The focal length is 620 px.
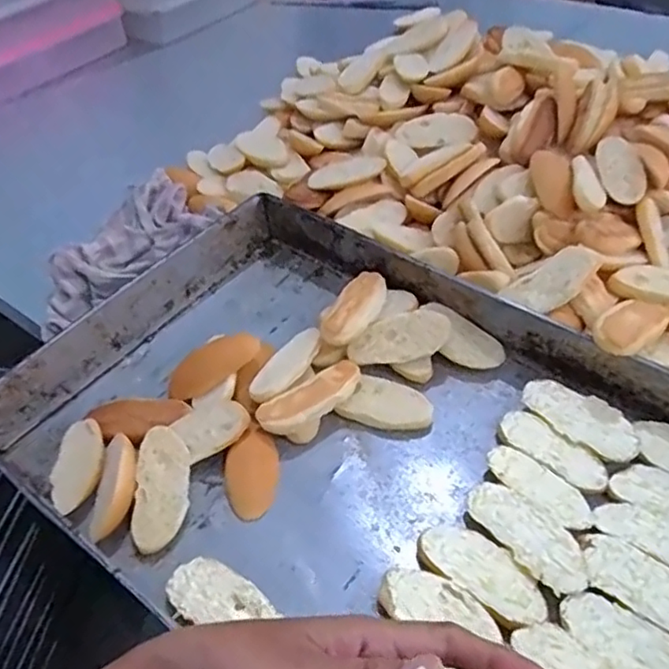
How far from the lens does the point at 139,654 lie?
27.6cm

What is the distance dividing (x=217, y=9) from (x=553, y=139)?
31.46 inches

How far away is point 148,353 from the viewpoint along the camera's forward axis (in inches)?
23.94

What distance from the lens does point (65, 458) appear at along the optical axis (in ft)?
1.669

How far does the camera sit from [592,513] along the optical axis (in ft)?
1.464

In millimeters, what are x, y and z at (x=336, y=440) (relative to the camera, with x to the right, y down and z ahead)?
(2, 89, 522)

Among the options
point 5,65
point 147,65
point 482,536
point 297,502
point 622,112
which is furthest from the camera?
point 147,65

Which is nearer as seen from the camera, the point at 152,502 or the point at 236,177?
the point at 152,502

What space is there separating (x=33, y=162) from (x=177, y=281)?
0.728 m

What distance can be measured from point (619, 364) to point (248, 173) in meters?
0.481

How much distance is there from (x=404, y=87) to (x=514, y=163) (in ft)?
0.648

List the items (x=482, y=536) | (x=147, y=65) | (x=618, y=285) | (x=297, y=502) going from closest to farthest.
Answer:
(x=482, y=536) → (x=297, y=502) → (x=618, y=285) → (x=147, y=65)

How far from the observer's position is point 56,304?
62.0cm

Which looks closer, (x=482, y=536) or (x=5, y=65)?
(x=482, y=536)

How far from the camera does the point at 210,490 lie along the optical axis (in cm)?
50.2

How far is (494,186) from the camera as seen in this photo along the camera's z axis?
653mm

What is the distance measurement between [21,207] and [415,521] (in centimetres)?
106.9

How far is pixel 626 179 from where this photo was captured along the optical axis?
2.078 feet

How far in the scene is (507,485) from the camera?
463mm

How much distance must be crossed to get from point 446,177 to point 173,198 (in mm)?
307

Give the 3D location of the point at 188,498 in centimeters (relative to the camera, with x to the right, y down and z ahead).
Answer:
(-11.6, 13.1, 49.4)

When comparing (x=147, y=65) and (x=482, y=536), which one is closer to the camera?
(x=482, y=536)

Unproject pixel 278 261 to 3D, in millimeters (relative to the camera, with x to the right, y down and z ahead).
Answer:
(-61, -80, 681)
